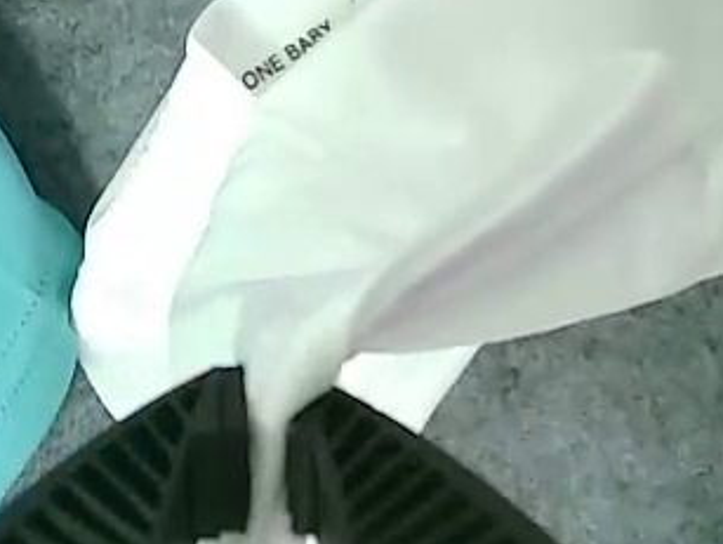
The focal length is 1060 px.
depth of the point at (700, 347): 234mm
the point at (582, 429) distance to camera: 239mm
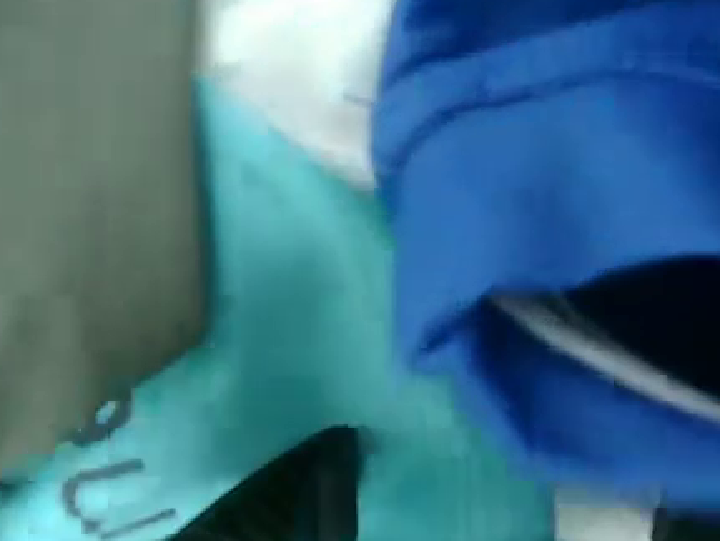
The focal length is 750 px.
depth of the point at (212, 227): 158mm
the point at (135, 521) distance to camera: 164mm
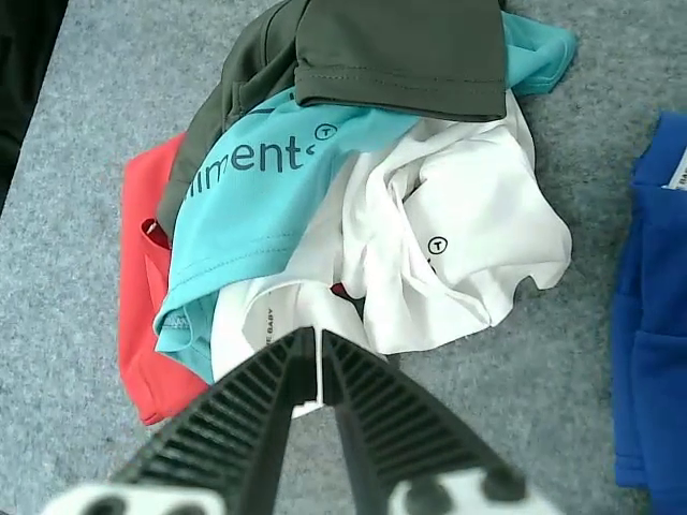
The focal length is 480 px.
depth of the point at (87, 308): 364mm
the point at (318, 224) distance to camera: 243mm
